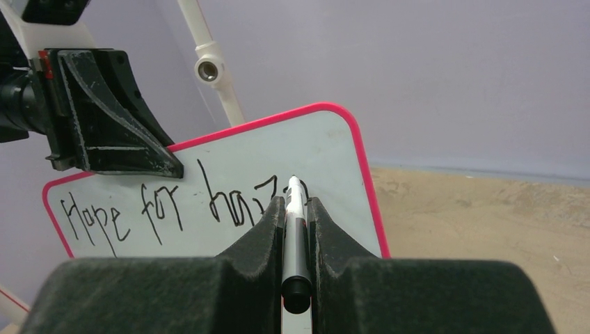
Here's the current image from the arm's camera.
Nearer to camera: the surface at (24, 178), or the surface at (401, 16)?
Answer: The surface at (401, 16), by the look of it.
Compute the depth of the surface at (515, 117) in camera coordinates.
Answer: About 18.4 inches from the camera.
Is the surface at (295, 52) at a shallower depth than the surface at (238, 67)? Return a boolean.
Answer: True
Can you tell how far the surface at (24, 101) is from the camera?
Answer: Maybe 9.8 inches.
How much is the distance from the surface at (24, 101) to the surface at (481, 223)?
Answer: Best guess: 21.3 inches.
